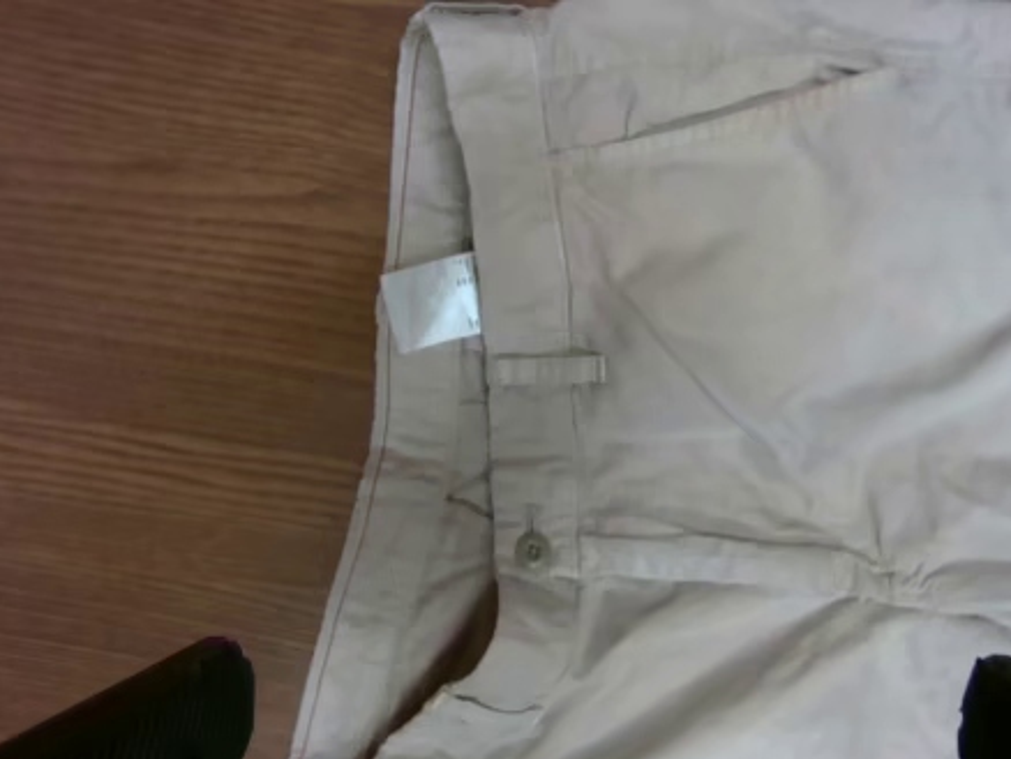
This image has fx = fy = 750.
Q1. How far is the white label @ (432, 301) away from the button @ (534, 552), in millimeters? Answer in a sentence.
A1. Measured point to point, the white label @ (432, 301) and the button @ (534, 552) are 130 millimeters apart.

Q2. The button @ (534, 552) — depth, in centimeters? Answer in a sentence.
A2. The estimated depth of the button @ (534, 552) from the camera is 36.8 centimeters.

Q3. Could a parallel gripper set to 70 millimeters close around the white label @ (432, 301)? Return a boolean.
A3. True

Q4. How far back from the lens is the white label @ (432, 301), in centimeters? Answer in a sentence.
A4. Along the camera's viewing axis, the white label @ (432, 301) is 34.8 centimeters out.

